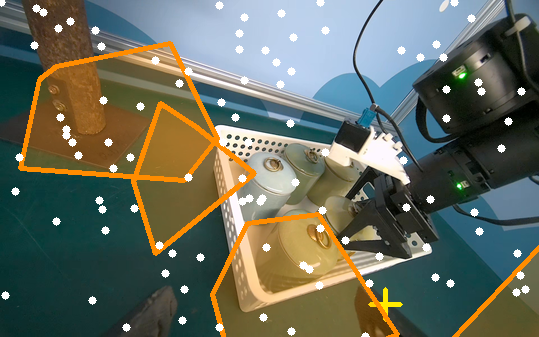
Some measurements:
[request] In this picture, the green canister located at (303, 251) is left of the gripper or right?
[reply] right
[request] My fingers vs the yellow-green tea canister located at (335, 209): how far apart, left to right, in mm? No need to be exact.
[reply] 94 right
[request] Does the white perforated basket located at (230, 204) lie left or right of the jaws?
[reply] left
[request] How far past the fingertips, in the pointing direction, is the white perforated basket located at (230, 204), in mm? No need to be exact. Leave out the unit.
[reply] 115
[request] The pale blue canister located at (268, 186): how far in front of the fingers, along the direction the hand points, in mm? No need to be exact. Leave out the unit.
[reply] 155
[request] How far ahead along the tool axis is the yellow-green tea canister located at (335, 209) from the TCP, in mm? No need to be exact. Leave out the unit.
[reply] 151
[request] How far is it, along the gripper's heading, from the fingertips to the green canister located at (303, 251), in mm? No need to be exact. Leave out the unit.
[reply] 83
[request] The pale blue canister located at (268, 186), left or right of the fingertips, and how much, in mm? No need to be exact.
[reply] 3 right
